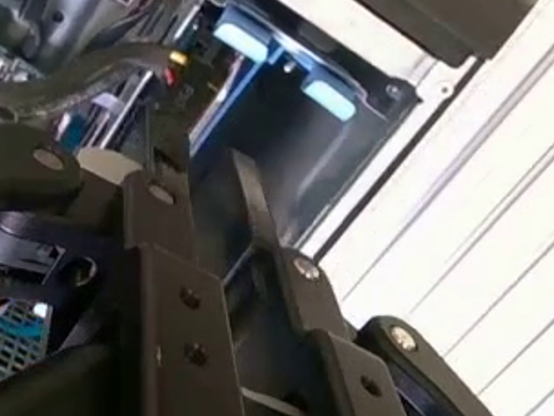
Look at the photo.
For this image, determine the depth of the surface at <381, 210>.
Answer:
roughly 0.416 metres
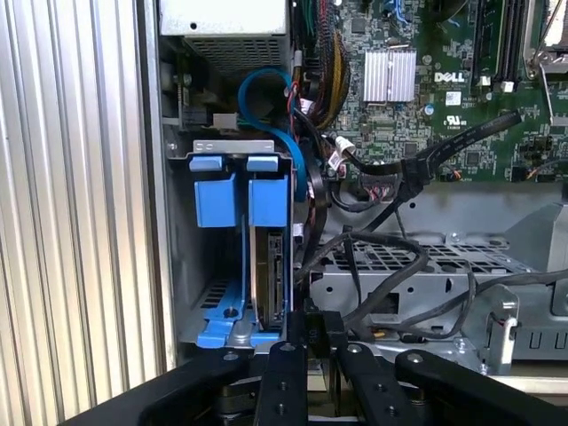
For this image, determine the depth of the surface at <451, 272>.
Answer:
roughly 0.261 metres
